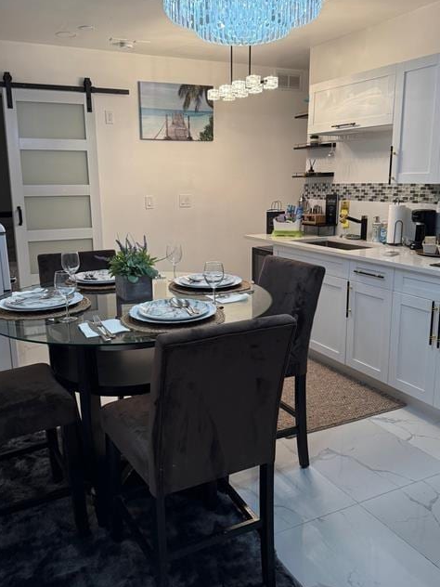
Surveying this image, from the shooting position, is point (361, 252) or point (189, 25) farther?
point (361, 252)

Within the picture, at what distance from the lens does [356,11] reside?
3.27 metres

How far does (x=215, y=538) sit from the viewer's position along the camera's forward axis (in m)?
1.57

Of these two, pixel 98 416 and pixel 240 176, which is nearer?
pixel 98 416

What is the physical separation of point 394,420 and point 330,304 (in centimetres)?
90

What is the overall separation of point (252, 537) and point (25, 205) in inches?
133

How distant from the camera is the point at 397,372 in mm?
2950

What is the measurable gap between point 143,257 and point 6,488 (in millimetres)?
1235

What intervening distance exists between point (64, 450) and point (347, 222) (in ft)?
9.88

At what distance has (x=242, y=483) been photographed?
2247 mm

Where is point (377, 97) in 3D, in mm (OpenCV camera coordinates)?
(1071, -1332, 3249)

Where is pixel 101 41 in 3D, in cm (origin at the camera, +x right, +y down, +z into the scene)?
(-98, -209, 386)

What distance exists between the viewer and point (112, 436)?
1.72 metres

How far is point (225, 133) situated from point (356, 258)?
7.87 feet

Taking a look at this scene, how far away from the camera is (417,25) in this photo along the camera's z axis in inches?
130

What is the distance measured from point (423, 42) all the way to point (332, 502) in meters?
3.01

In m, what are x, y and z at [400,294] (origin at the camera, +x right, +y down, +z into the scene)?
(1.06, 0.01, 2.86)

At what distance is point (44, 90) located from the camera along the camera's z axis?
13.1ft

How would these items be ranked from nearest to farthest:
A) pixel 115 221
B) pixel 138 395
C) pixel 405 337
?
pixel 138 395 → pixel 405 337 → pixel 115 221

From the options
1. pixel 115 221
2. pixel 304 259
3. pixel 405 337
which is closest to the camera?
pixel 405 337

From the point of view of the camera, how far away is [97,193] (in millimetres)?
4364

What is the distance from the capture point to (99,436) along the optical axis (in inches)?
86.5

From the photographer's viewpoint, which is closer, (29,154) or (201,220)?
(29,154)
